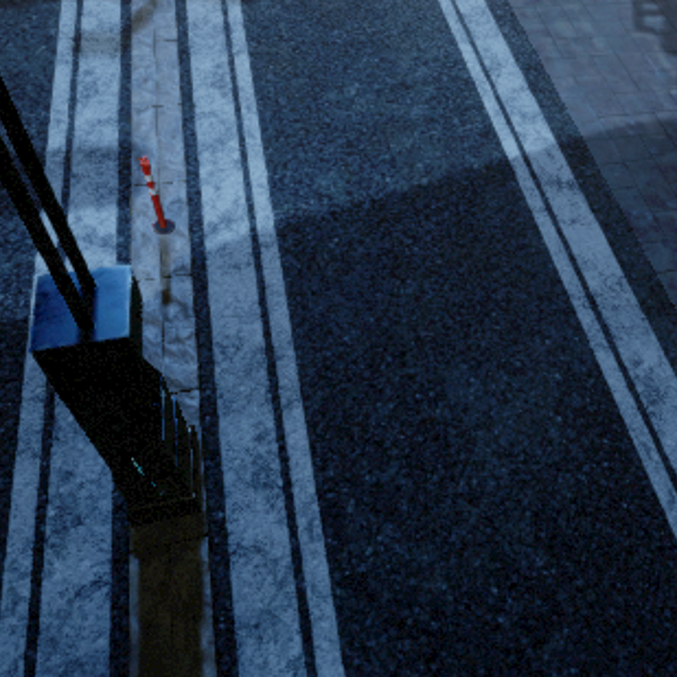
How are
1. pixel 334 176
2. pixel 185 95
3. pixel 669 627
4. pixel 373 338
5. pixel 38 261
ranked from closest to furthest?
pixel 669 627
pixel 373 338
pixel 38 261
pixel 334 176
pixel 185 95

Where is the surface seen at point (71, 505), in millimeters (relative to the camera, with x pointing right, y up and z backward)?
(-1969, -1212, -6020)

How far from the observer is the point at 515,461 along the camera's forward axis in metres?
6.09

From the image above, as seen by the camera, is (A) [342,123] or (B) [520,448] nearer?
(B) [520,448]

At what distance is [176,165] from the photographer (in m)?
7.86

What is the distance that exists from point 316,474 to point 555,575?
207 cm

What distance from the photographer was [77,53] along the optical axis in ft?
29.0

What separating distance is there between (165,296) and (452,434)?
298 cm

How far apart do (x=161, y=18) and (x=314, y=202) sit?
12.4 feet

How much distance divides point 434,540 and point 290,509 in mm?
1173

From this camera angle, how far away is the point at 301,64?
8.83 metres

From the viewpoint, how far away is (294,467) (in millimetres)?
6117

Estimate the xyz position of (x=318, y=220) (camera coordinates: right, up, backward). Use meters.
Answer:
(-0.18, 1.28, -7.49)

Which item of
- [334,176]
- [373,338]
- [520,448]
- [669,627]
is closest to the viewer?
[669,627]

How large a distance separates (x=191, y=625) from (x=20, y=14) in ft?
25.5

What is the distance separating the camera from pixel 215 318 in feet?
22.7

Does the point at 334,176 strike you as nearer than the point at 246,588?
No

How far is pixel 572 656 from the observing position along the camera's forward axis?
5.33m

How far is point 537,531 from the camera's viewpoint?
5.79m

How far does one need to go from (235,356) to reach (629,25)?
301 inches

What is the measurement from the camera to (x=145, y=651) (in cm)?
547

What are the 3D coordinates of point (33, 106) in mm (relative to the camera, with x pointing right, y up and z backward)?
(-3380, 2683, -8351)

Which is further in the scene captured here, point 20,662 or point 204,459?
point 204,459
